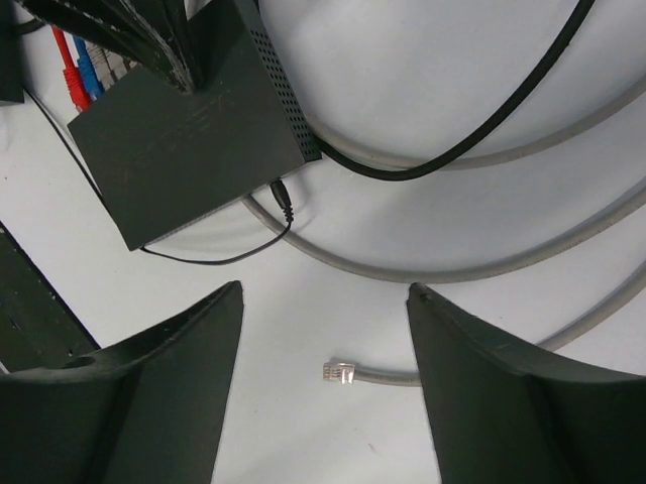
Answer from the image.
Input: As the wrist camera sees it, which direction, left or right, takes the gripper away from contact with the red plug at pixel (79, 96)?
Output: Right
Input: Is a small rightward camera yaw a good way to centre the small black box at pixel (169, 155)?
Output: No
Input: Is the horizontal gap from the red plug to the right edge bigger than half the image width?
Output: Yes
